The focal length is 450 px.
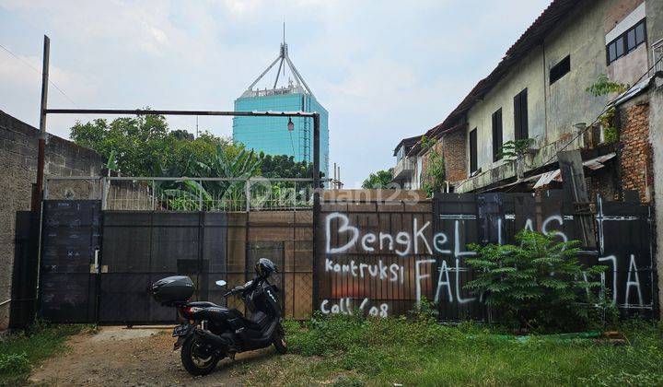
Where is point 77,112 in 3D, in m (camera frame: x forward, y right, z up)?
(7.91, -4.41, 1.40)

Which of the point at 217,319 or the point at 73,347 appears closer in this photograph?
the point at 217,319

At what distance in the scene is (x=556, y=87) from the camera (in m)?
12.3

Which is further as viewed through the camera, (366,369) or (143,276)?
(143,276)

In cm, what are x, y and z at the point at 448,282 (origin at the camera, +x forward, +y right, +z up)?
(723, 187, -141)

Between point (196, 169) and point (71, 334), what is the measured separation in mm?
8784

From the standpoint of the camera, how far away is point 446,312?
7.19 m

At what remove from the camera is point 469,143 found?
1942 cm

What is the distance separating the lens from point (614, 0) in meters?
9.73

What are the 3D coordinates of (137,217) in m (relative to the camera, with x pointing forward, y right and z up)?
(7.63, -3.26, -0.41)

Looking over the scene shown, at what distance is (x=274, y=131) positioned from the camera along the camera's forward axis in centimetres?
6322

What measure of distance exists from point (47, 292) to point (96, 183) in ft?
15.0

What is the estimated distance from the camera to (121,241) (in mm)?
7613

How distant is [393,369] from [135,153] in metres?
25.8

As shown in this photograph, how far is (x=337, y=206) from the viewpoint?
751 cm

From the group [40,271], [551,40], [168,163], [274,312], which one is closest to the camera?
[274,312]

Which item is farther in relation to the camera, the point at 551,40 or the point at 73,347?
the point at 551,40

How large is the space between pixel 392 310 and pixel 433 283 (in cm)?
78

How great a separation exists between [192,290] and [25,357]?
2.33 m

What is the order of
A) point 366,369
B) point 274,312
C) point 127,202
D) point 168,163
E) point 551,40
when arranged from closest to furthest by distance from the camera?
point 366,369
point 274,312
point 127,202
point 551,40
point 168,163

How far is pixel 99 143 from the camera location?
92.3ft

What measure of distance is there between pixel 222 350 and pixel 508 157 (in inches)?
472

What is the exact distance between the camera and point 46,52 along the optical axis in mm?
7445
